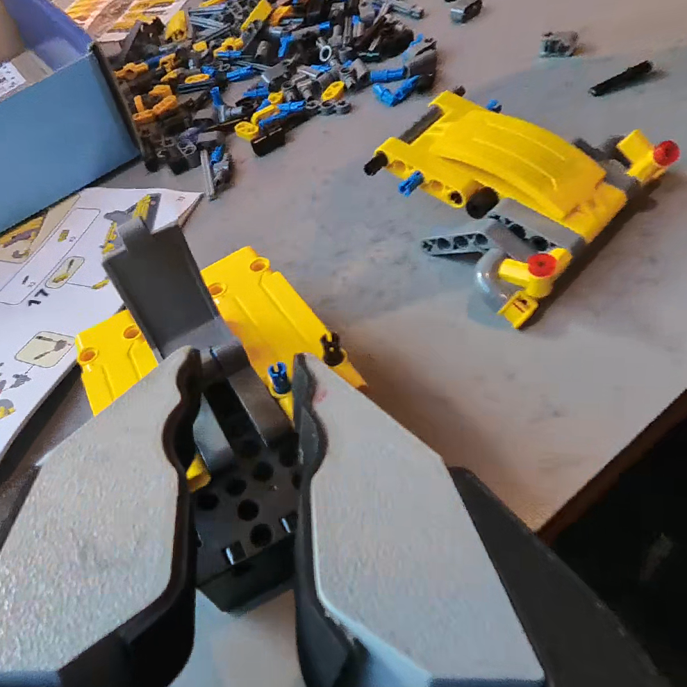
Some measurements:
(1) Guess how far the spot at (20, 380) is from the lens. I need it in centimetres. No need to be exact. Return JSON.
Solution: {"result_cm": 20}
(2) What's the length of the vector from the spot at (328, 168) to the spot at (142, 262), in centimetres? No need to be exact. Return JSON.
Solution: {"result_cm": 14}
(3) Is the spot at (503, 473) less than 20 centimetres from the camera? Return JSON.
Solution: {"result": true}
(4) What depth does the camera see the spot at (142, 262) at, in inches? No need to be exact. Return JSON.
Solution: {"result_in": 6}
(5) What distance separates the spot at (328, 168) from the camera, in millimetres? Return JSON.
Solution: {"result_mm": 273}
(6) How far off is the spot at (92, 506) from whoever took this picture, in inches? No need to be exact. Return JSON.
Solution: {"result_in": 3}
